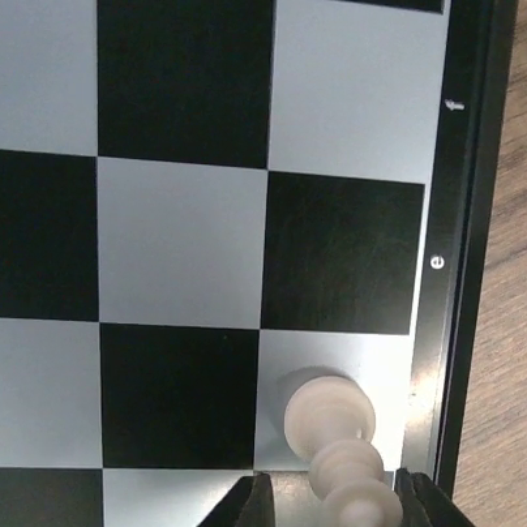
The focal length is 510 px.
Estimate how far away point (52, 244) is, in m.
0.096
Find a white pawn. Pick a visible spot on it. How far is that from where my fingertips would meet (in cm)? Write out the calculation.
Where the fingertips would meet: pixel (334, 503), depth ~ 9.5 cm
White pawn: pixel (330, 416), depth ~ 9.6 cm
Forward = object depth - fingertip depth = 9.6 - 9.5 = 0.1 cm
Right of the fingertips ~ -0.1 cm
Down from the fingertips ~ -1.6 cm
Straight-line distance = sqrt(forward**2 + right**2 + down**2) = sqrt(0.1**2 + (-0.1)**2 + (-1.6)**2) = 1.6 cm
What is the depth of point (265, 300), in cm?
10.3
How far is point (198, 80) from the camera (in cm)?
9.4
